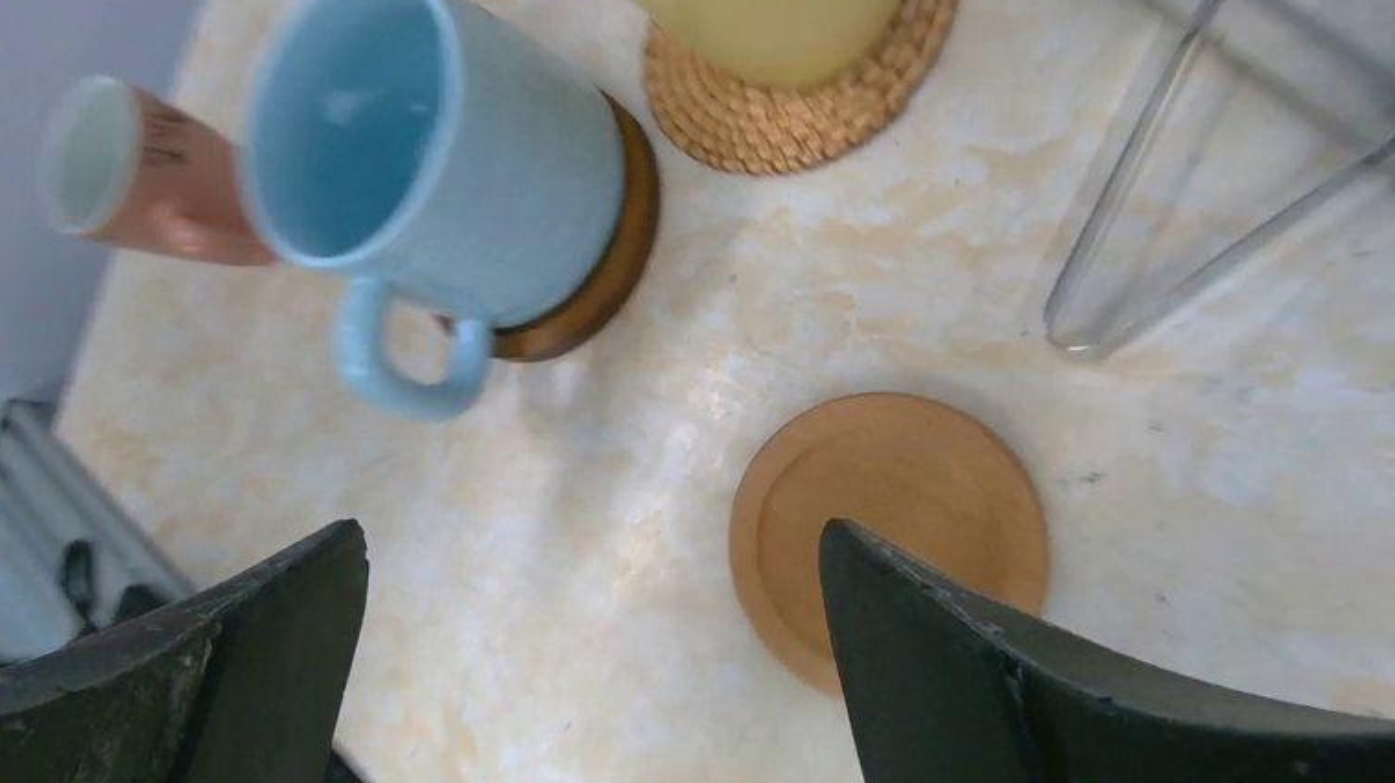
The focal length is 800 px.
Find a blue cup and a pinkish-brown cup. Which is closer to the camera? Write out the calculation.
Blue cup: pixel (432, 164), depth ≈ 21.5 cm
Pinkish-brown cup: pixel (139, 190), depth ≈ 32.0 cm
Depths: 21.5 < 32.0
Closer: blue cup
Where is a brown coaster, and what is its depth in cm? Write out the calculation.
Position in the image: (881, 459)
Endpoints: (735, 588), (1023, 470)
Apparent span = √((1023 − 735)² + (588 − 470)²) = 311 px
Physical span ≈ 8.9 cm
Depth = focal length × physical span ÷ apparent span = 800 × 8.9 ÷ 311 = 22.9 cm
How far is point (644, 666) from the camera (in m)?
0.270
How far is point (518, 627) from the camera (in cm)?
29.8
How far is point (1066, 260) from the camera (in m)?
0.217
